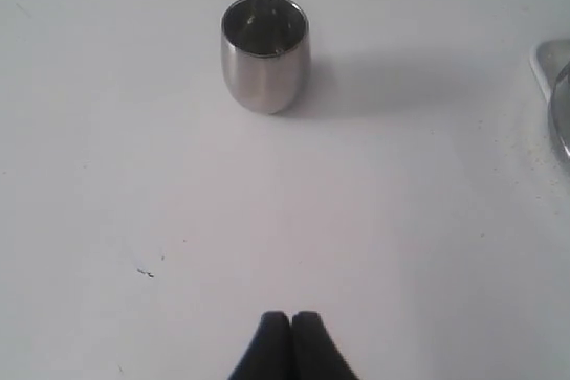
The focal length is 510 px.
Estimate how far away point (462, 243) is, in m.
0.397
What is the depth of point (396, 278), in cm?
38.2
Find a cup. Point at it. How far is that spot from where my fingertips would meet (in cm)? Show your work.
Where the fingertips would meet: pixel (289, 349), depth ~ 12.0 cm
Cup: pixel (264, 26), depth ~ 42.6 cm
Ahead = object depth - fingertip depth = 42.6 - 12.0 = 30.6 cm
Right of the fingertips ~ -1.6 cm
Down from the fingertips ~ -18.5 cm
Straight-line distance = sqrt(ahead**2 + right**2 + down**2) = sqrt(30.6**2 + (-1.6)**2 + (-18.5)**2) = 35.8 cm
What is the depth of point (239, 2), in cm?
40.5
